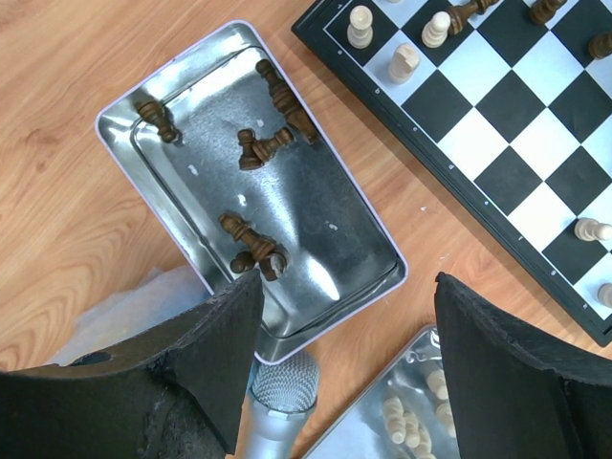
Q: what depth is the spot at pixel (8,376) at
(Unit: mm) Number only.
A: 44
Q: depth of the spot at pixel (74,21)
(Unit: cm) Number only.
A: 30.7
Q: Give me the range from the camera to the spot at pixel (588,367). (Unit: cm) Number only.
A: 6.6
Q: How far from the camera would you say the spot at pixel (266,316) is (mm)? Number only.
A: 316
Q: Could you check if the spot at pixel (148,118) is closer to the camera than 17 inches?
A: yep
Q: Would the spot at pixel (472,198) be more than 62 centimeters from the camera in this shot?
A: nope
